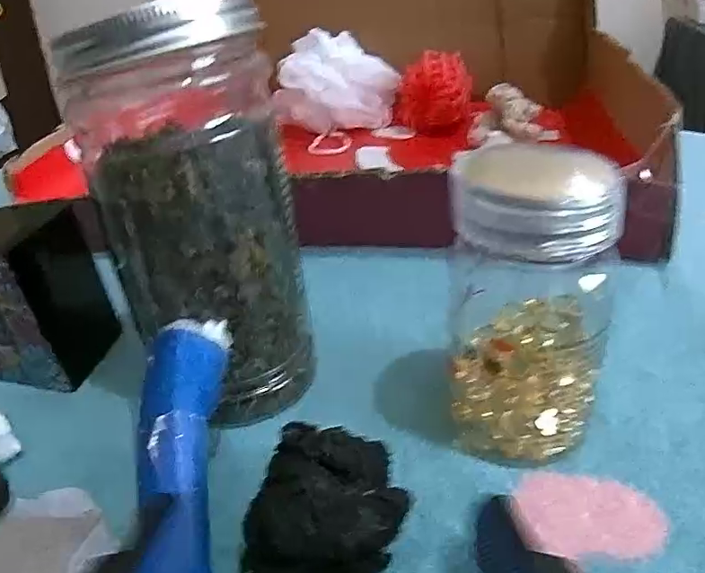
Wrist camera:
The camera is separated from the spot at pixel (576, 320) by 12.3 cm.
The 3D distance between the spot at pixel (162, 552) and the spot at pixel (180, 186) comes to 8.6 cm.
In camera coordinates, the spot at pixel (253, 204) has a depth of 14.4 cm.
The actual distance between the spot at pixel (507, 44) and the spot at pixel (576, 320) is close to 36.3 cm.
In camera coordinates, the spot at pixel (507, 44) has a depth of 41.2 cm.
Between the spot at pixel (162, 552) and the spot at pixel (180, 186), the one lying at greater depth is the spot at pixel (180, 186).
The scene depth at the spot at pixel (11, 171) is 28.3 cm.
